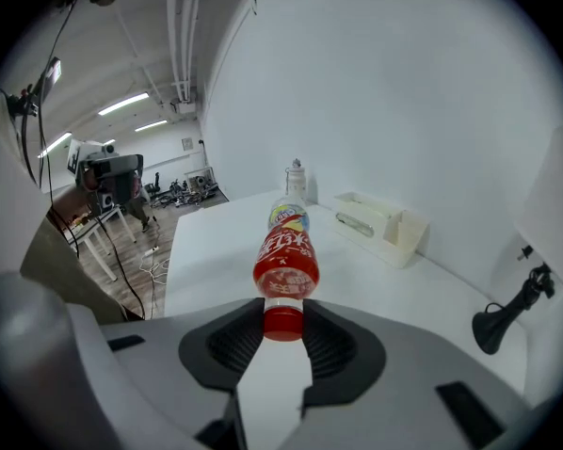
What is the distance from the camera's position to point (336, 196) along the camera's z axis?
1.388 feet

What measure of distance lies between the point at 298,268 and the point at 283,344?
0.510 ft

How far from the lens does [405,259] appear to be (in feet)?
0.866

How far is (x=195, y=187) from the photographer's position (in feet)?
15.287

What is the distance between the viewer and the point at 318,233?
42.4 cm

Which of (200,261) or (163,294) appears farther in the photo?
(163,294)

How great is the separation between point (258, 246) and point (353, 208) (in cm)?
28.4

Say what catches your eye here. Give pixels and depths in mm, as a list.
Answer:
- plastic bottle (286, 257): 110 mm

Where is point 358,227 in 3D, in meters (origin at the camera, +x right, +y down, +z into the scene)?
(0.206, 0.005, 0.355)

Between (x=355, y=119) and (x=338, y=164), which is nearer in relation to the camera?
(x=355, y=119)

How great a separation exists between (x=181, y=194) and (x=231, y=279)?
17.419 ft

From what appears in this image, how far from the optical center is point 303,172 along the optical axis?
582mm

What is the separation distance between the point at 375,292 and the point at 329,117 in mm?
545

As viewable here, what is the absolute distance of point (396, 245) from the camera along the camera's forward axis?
0.287 meters

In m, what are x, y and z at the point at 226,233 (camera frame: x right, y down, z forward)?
(-0.195, 0.028, 0.483)

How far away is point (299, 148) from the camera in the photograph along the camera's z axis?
0.621 meters

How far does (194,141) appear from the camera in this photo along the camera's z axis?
4823 millimetres

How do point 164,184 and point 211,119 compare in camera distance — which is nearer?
point 211,119
